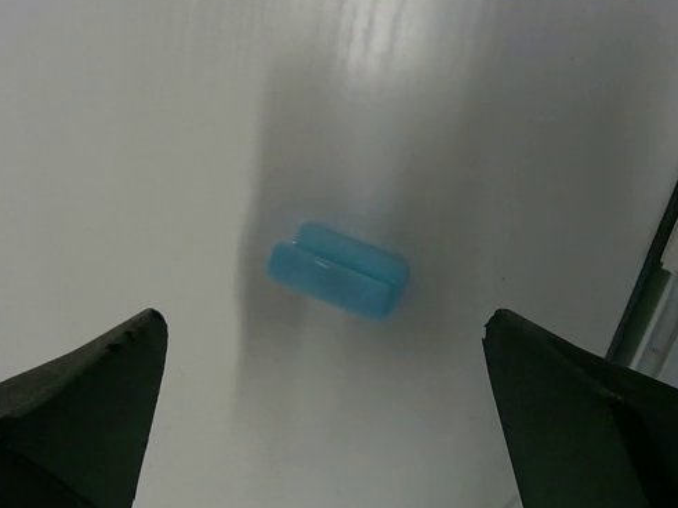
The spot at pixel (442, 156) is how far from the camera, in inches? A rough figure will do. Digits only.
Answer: 7
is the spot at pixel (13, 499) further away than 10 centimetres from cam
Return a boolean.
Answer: False
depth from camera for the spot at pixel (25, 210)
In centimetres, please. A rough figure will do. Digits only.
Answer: 20
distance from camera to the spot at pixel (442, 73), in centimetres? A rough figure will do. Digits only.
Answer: 16
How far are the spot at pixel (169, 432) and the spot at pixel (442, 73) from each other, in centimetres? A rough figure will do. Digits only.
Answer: 18
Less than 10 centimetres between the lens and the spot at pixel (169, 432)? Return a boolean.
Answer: False
